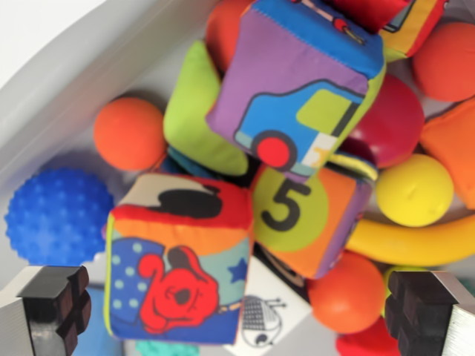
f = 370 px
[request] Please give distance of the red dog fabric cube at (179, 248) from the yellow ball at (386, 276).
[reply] Roughly 24 cm.
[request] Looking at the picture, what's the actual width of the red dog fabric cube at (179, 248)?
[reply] 8 cm
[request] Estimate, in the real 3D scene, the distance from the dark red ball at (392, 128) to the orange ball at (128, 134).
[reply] It comes to 20 cm.
